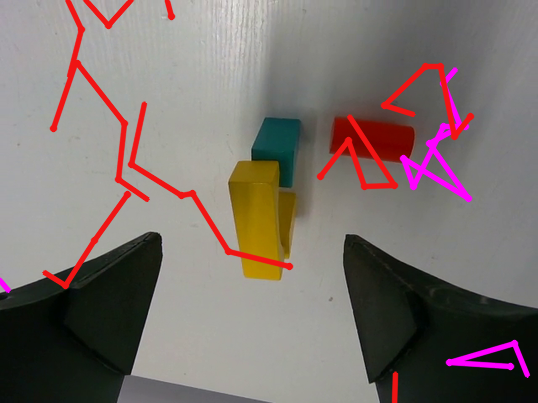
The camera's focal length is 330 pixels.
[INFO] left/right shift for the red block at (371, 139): right by 7.4 cm
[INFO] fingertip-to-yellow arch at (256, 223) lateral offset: right by 0.2 cm
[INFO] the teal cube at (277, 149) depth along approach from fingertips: 6.5 cm
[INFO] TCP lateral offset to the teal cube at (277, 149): right by 1.4 cm
